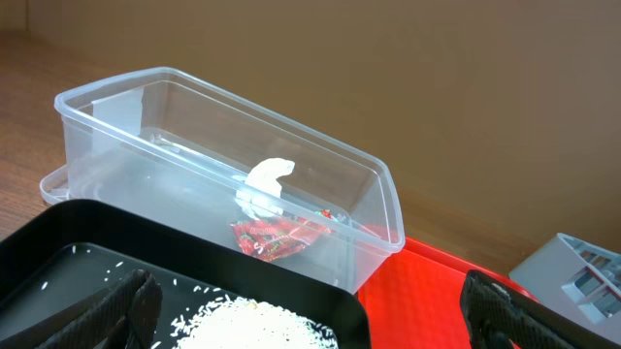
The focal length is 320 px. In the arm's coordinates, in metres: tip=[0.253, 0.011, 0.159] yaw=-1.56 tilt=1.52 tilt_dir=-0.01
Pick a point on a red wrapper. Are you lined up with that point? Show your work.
Red wrapper: pixel (273, 238)
Where the gripper would land if lowered vertically: below the image
Error right in the image: about 0.011 m
Error up in the image: about 0.147 m
Image right, in the arm's axes = (cos(yaw), sin(yaw)) = (cos(-1.56), sin(-1.56)) = (0.011, -1.000)
Image up, in the arm's axes = (-sin(yaw), cos(yaw)) = (1.000, 0.011)
Move = error right * image right + error up * image up = 0.011 * (0.011, -1.000) + 0.147 * (1.000, 0.011) = (0.147, -0.009) m
Target = tip + move = (0.253, 0.011) + (0.147, -0.009) = (0.400, 0.002) m
Distance to move = sqrt(0.147^2 + (-0.009)^2) = 0.147 m
Lined up (within 0.02 m)? 0.147 >= 0.02, so no
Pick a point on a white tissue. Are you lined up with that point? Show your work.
White tissue: pixel (275, 168)
Where the gripper would land if lowered vertically: below the image
Error right in the image: about -0.001 m
Error up in the image: about 0.269 m
Image right, in the arm's axes = (cos(yaw), sin(yaw)) = (cos(-1.56), sin(-1.56)) = (0.011, -1.000)
Image up, in the arm's axes = (-sin(yaw), cos(yaw)) = (1.000, 0.011)
Move = error right * image right + error up * image up = -0.001 * (0.011, -1.000) + 0.269 * (1.000, 0.011) = (0.269, 0.004) m
Target = tip + move = (0.253, 0.011) + (0.269, 0.004) = (0.522, 0.015) m
Distance to move = sqrt(0.269^2 + 0.004^2) = 0.269 m
Lined up (within 0.02 m)? 0.269 >= 0.02, so no
